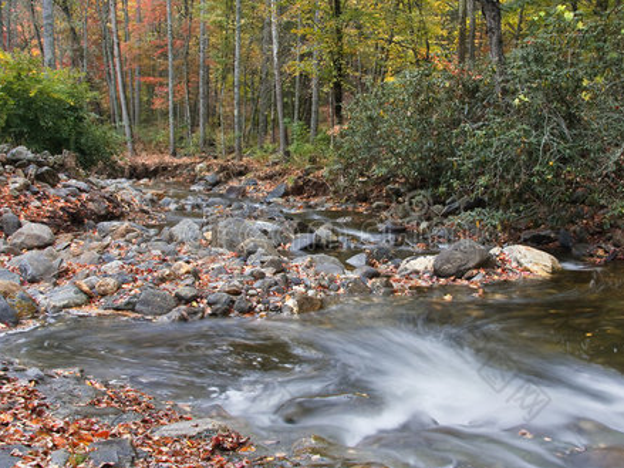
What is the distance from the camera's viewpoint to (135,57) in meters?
34.4

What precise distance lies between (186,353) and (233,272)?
269cm

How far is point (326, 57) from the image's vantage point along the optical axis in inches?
743

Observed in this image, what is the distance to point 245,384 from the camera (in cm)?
544

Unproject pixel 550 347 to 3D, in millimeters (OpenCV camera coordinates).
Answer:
(2736, 1302, 6178)

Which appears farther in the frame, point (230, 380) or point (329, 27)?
point (329, 27)

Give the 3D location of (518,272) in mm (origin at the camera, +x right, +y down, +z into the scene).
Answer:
(3464, 645, 9068)

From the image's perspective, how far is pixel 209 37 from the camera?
100 ft

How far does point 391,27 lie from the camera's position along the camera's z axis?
65.5 feet

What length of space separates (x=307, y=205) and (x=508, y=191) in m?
7.98

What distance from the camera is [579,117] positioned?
32.3 feet

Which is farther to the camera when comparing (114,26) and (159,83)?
(159,83)

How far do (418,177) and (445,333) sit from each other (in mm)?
7417

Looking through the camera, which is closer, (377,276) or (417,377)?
(417,377)

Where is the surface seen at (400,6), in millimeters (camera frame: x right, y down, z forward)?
(3443, -8871, 21105)

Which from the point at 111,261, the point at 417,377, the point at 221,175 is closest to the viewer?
the point at 417,377

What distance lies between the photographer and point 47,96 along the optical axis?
15898 millimetres

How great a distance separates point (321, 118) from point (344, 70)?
1845 centimetres

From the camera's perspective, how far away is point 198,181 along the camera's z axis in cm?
2294

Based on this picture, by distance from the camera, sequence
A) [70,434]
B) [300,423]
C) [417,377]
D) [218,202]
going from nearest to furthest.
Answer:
[70,434], [300,423], [417,377], [218,202]

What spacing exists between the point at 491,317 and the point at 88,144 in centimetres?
1496

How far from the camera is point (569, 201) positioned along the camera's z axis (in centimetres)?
1028

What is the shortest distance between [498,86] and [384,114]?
168 inches
